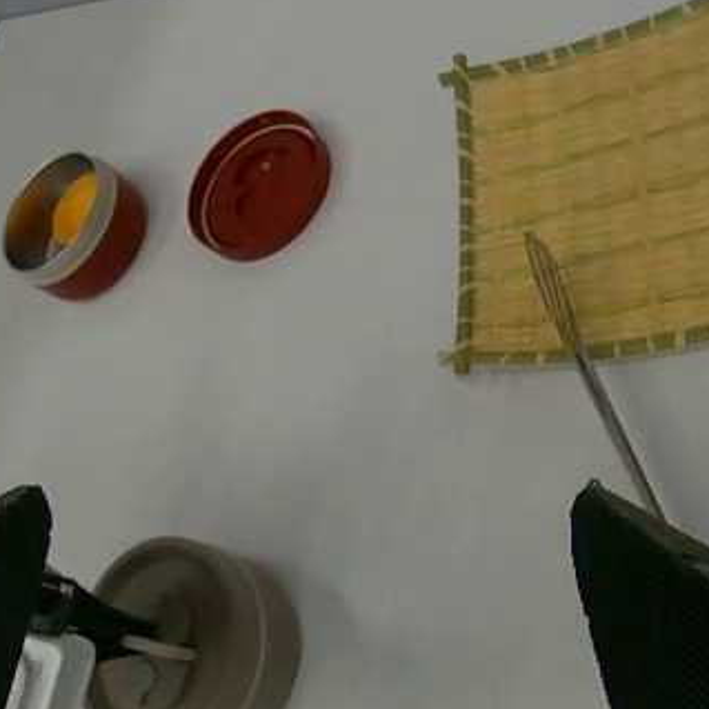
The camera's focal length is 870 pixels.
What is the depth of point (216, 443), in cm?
58.0
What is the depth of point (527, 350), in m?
0.466
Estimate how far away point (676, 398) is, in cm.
42.7
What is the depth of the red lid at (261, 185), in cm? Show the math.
Physical size ≈ 11.5 cm
Opposite edges: (203, 243), (315, 132)
Size in pixels = √((315 - 203)² + (243 - 132)²) = 158 px
Depth = focal length × physical size / size in pixels = 870 × 11.5 / 158 = 63.3 cm
